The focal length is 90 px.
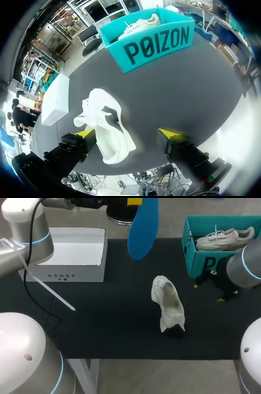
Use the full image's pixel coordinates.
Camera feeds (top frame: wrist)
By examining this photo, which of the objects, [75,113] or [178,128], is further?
[75,113]

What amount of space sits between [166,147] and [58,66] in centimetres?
379.9

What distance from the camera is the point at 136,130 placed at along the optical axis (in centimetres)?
28.5

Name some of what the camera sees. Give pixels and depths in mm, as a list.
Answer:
- teal shoebox (157, 45): 270 mm
- shoe (105, 126): 230 mm

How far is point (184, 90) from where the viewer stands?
262mm

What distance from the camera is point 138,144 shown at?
10.49 inches

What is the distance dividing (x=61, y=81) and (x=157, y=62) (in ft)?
1.999

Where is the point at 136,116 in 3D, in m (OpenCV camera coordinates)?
(0.030, 0.060, 0.299)

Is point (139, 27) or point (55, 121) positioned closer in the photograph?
point (139, 27)

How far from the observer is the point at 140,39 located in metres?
0.235

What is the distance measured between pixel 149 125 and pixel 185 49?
1.292 ft

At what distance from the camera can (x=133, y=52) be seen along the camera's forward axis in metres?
0.277

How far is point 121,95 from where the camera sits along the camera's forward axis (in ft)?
1.129

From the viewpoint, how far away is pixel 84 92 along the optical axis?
43.4 cm

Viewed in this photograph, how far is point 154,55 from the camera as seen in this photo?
1.032 ft

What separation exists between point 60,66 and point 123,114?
3603 mm

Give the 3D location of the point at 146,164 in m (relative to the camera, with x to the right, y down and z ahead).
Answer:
(0.065, 0.230, 0.233)

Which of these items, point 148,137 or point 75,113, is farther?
point 75,113
